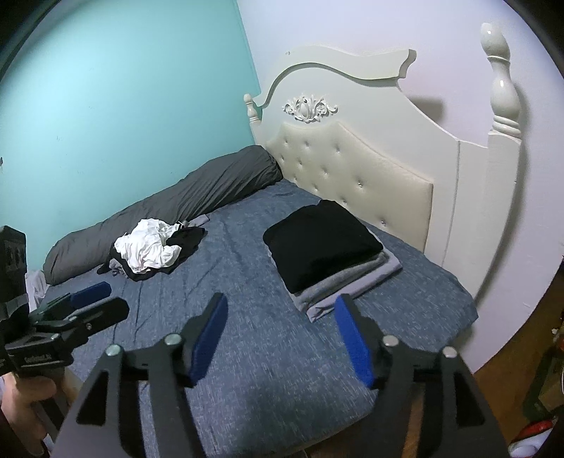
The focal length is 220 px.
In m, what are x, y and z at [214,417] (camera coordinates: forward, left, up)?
(0.303, 0.132, -0.350)

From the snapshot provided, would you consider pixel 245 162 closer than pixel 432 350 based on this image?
No

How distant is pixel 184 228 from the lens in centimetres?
97.5

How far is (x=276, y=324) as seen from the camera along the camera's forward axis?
0.480 metres

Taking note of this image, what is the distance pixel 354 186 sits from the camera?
653 millimetres

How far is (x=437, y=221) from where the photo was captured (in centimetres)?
41.7

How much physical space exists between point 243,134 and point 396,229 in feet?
3.947

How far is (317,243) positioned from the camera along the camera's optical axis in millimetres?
466

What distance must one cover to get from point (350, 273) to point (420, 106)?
463 millimetres

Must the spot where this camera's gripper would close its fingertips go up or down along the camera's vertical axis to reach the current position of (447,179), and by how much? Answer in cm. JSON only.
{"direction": "up", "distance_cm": 16.6}

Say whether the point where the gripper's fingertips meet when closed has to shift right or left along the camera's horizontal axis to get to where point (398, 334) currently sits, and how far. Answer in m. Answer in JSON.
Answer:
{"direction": "right", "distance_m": 0.233}

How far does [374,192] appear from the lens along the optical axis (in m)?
0.575

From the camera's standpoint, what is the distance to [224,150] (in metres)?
1.340

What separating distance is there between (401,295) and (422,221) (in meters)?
0.194

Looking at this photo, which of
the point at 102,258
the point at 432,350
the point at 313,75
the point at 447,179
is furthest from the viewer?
the point at 102,258

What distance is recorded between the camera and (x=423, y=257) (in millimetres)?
471

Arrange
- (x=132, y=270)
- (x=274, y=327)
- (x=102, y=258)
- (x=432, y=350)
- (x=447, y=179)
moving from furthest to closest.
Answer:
(x=102, y=258), (x=132, y=270), (x=274, y=327), (x=447, y=179), (x=432, y=350)

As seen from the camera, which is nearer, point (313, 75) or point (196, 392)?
point (196, 392)

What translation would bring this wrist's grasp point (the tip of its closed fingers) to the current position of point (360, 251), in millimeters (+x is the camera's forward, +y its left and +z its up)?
(302, -165, 14)

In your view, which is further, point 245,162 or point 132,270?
point 245,162

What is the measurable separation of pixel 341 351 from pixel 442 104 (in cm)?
60.0

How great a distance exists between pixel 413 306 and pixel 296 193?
0.740 m

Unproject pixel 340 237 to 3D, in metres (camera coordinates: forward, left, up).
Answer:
(0.460, -0.128, 0.006)

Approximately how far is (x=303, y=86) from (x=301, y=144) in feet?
0.853

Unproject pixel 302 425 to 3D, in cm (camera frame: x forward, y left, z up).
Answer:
(27.0, -3.6, -32.0)

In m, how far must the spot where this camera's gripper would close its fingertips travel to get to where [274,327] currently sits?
0.384

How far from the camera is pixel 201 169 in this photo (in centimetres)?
115.3
